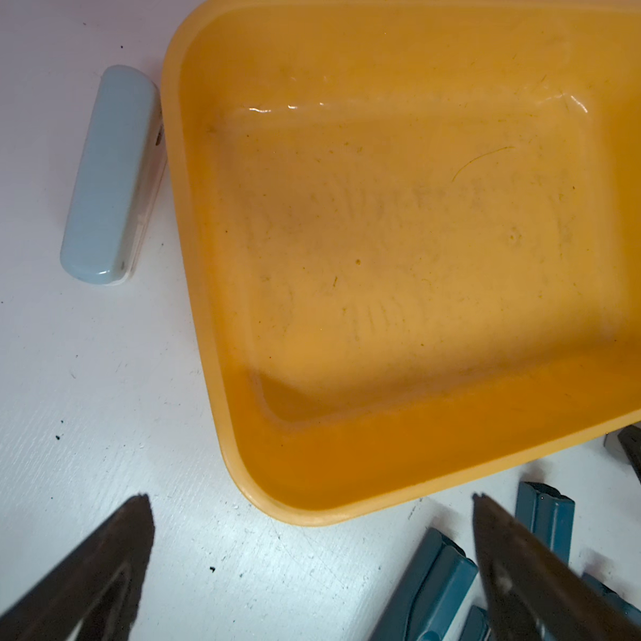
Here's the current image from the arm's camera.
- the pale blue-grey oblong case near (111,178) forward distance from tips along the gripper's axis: 13 cm.
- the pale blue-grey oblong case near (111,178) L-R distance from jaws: Left 10 cm.
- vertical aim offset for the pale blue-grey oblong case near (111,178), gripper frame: Up 6 cm.
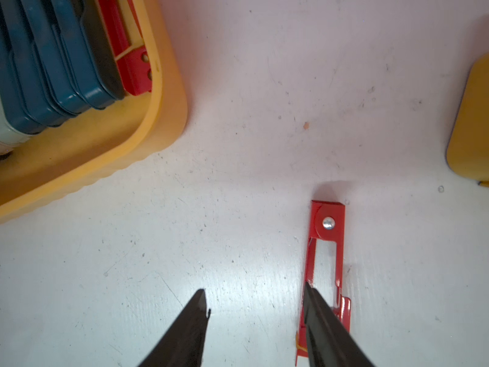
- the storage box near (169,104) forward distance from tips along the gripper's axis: 11 cm.
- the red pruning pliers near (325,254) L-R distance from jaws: Right 6 cm.
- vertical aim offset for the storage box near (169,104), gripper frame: Up 7 cm.
